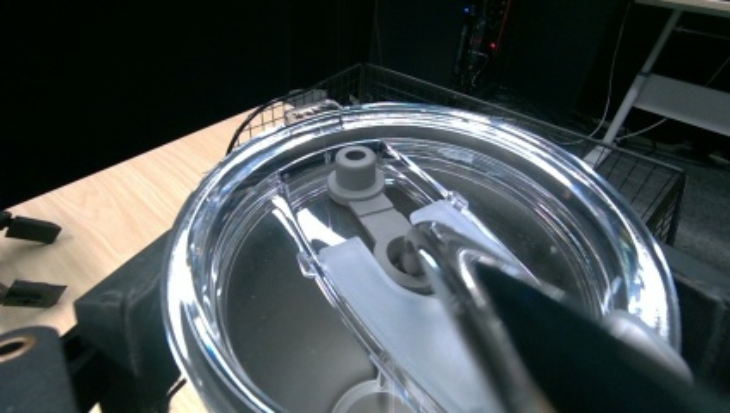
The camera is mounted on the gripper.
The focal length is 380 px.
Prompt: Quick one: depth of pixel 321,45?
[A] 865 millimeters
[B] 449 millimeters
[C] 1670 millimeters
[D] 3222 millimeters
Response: [C] 1670 millimeters

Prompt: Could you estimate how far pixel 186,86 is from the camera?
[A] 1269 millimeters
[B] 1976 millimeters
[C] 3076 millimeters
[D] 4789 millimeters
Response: [A] 1269 millimeters

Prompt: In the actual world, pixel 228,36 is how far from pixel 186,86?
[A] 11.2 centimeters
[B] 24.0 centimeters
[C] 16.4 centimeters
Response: [B] 24.0 centimeters

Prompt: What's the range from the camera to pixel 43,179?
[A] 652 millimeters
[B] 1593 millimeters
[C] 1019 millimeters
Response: [C] 1019 millimeters

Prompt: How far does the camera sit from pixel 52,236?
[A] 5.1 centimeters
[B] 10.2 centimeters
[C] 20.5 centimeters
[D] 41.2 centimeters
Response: [D] 41.2 centimeters

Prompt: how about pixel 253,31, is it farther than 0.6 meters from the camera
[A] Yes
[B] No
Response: [A] Yes

